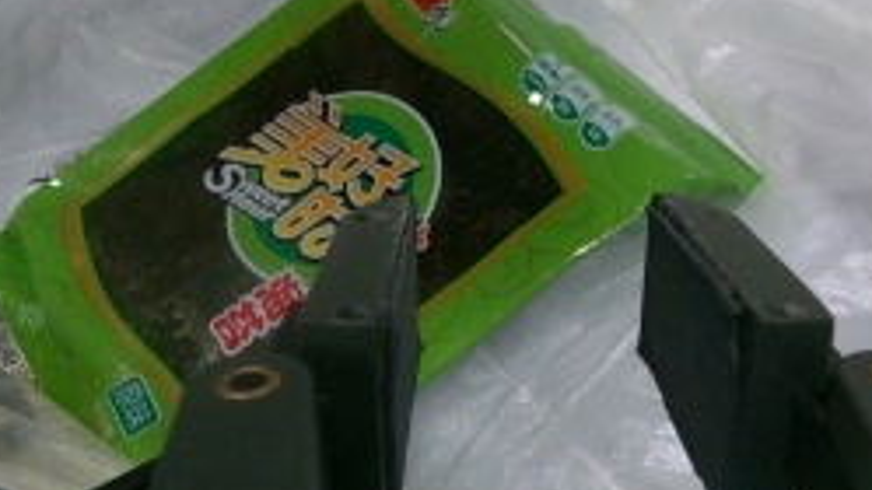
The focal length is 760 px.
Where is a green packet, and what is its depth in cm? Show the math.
Position in the image: (404, 85)
Edge pixels: (35, 373), (590, 46)
Span in the image = √((590 - 35)² + (373 - 46)²) = 644 px
Actual span ≈ 14.6 cm
Distance = focal length · actual span / span in the image = 760 · 14.6 / 644 = 17.2 cm
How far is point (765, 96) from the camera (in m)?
0.176
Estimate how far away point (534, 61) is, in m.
0.169
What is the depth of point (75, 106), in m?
0.222
